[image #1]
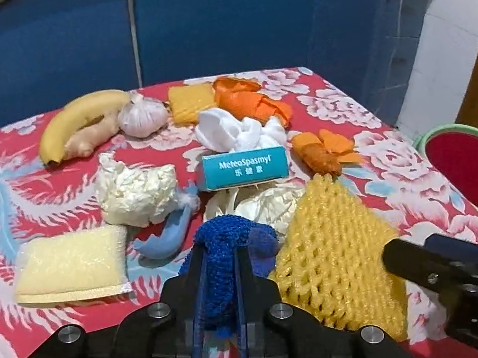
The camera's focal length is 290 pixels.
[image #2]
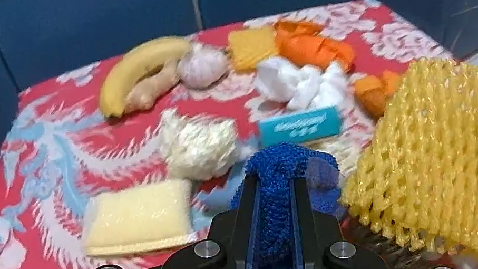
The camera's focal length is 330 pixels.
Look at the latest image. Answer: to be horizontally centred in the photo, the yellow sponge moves right.
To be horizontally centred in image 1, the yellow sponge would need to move left.
